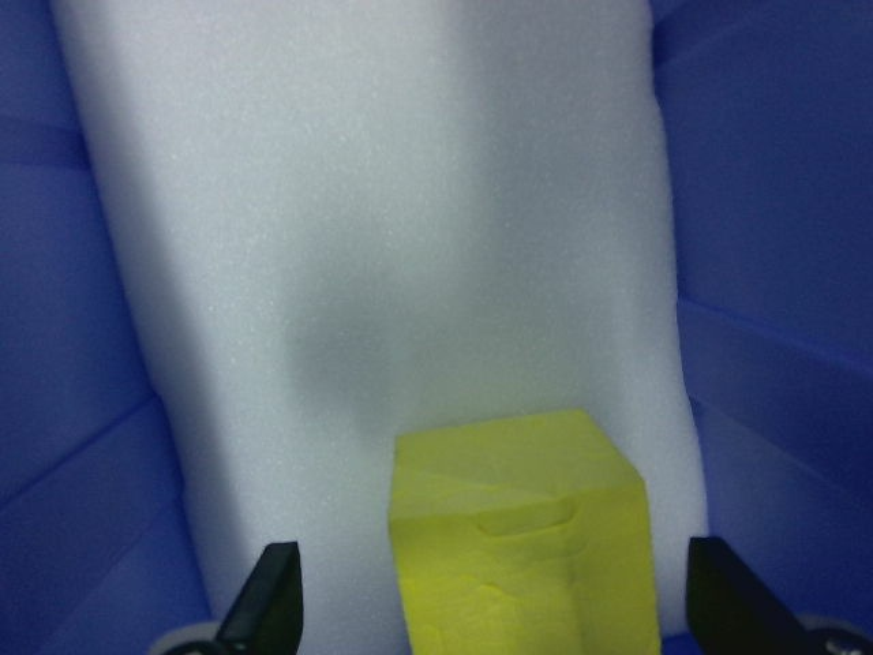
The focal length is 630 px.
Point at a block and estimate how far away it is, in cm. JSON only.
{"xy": [519, 545], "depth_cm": 15.5}
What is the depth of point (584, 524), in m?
0.155
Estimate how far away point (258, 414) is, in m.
0.216
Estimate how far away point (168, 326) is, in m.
0.209
